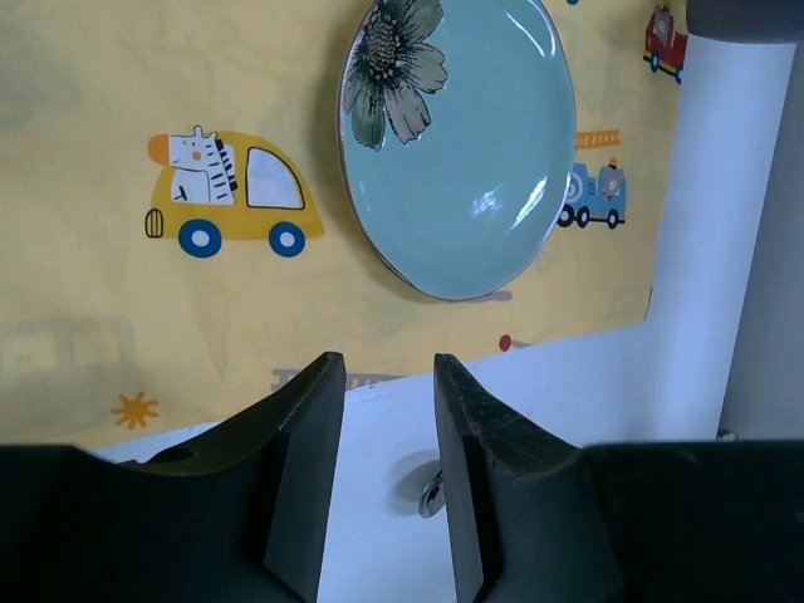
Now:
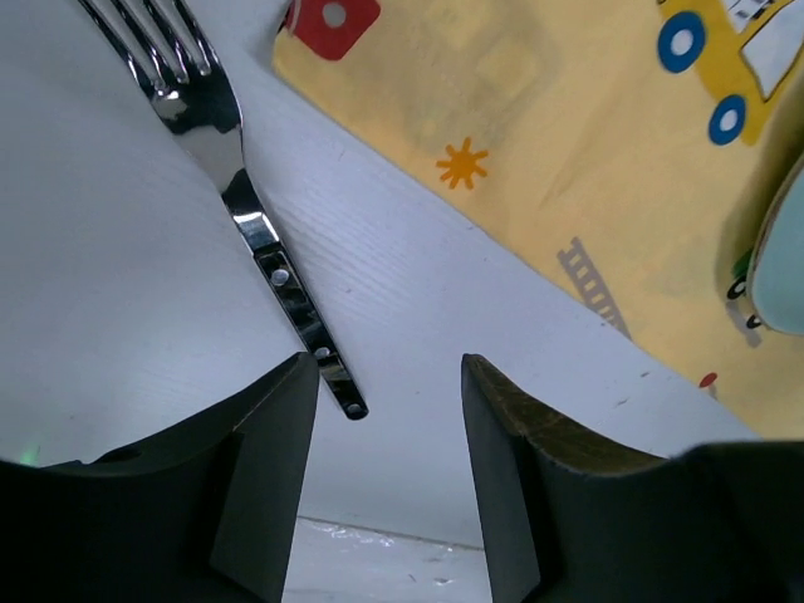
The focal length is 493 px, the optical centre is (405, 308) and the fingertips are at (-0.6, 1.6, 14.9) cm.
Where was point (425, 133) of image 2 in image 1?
[86, 418]
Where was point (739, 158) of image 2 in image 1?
[324, 245]
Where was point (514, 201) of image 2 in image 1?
[198, 395]
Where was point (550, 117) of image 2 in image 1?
[161, 341]
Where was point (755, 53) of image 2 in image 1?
[260, 199]
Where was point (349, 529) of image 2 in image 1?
out of view
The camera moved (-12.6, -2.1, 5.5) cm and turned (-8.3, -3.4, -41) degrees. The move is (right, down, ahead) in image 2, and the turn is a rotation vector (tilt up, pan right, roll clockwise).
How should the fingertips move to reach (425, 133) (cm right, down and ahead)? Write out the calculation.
Same point in image 1: (86, 418)
Lens distortion: small
With the camera's turn undone = (86, 418) rotated by (8.3, 3.4, 41) degrees = (151, 130)
Parallax in x = 151 − 425 = -274 px
Pixels from centre = 151 − 405 = -254 px
Depth = (focal length × move right − pixels from centre × move ahead) ÷ parallax = (493 × (-12.6) − (-254) × 5.5) ÷ (-274) = (-6211.8 − (-1397)) ÷ (-274) = -4814.8 ÷ (-274) = 17.6 cm
Right of the camera = (x − centre x) × depth ÷ focal length = (425 − 405) × 17.6 ÷ 493 = 0.7 cm
Down from the camera = (y − centre y) × depth ÷ focal length = (133 − 308) × 17.6 ÷ 493 = -6.2 cm
Offset = (right, down, depth) − fingertips = (0.7, -6.2, 17.6) − (-0.6, 1.6, 14.9) = (1.3, -7.8, 2.7) cm
If I closed now, would that point be between the fingertips? no
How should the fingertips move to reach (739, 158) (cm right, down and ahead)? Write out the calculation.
Same point in image 1: (324, 245)
Lens distortion: small
With the camera's turn undone = (324, 245) rotated by (8.3, 3.4, 41) degrees = (437, 148)
Parallax in x = 437 − 739 = -302 px
Pixels from centre = 437 − 405 = 32 px
Depth = (focal length × move right − pixels from centre × move ahead) ÷ parallax = (493 × (-12.6) − 32 × 5.5) ÷ (-302) = (-6211.8 − 176) ÷ (-302) = -6387.8 ÷ (-302) = 21.2 cm
Right of the camera ≈ 14.6 cm
Down from the camera ≈ -6.5 cm
Offset = (right, down, depth) − fingertips = (14.6, -6.5, 21.2) − (-0.6, 1.6, 14.9) = (15.2, -8.1, 6.3) cm
If I closed now, would that point be between the fingertips? no
